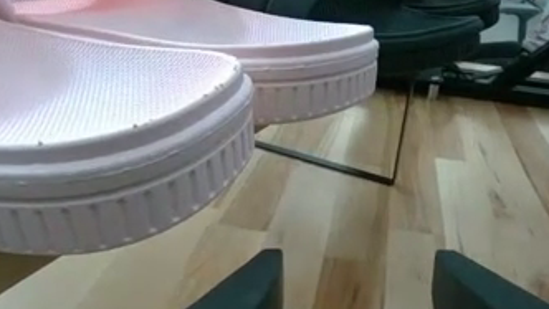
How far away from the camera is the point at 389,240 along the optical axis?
393mm

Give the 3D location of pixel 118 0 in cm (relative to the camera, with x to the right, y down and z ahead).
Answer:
(-6.9, -6.8, 24.8)

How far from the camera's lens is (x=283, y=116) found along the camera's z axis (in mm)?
167

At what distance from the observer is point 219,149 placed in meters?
0.122

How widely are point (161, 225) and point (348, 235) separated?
29.8cm

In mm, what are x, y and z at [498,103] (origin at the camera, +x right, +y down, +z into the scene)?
(297, -68, 691)

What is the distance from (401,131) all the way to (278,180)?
0.184 meters

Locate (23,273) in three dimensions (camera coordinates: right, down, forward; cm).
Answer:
(-5.6, 2.7, 12.4)

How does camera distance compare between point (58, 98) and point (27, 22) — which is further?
point (27, 22)

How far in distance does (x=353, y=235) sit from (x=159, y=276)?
5.61 inches

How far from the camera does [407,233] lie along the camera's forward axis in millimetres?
401

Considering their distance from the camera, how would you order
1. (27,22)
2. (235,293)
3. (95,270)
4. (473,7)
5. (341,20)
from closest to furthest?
(235,293) → (27,22) → (341,20) → (473,7) → (95,270)

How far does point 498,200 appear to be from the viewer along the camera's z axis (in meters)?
0.455

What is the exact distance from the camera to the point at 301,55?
0.544 ft

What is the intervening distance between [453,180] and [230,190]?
205 millimetres

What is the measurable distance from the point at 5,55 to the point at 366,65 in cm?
10.9

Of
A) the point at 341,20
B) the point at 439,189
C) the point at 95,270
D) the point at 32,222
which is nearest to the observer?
the point at 32,222

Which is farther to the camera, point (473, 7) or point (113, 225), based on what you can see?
point (473, 7)

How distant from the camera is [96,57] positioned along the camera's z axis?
0.529 feet

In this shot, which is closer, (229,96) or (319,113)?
(229,96)

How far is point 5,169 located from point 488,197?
1.416ft

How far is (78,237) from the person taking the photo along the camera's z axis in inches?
4.25

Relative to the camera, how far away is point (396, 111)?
636mm
